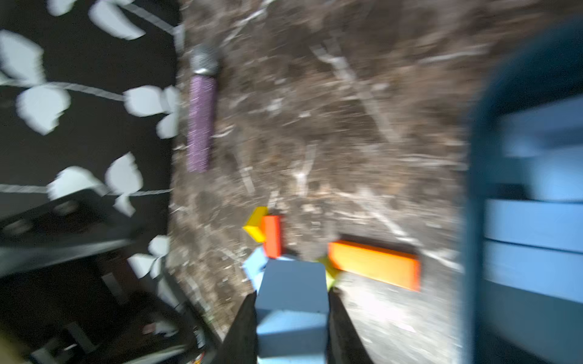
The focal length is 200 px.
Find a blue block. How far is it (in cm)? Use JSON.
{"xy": [292, 307], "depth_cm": 8.2}
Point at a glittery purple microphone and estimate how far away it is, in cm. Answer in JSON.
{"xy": [205, 67], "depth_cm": 39.9}
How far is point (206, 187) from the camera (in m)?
0.472
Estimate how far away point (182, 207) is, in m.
0.562
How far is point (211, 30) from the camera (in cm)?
44.4
